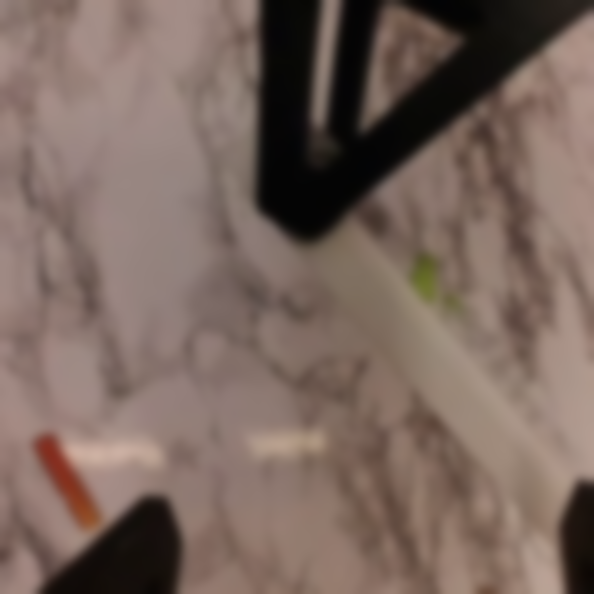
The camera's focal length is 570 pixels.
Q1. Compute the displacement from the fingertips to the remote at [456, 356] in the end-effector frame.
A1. Right: 2cm, then up: 1cm, then forward: 4cm.

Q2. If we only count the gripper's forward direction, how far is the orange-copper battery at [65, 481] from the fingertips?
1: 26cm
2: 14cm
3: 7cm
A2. 3

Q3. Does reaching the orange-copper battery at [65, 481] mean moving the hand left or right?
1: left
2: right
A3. 1

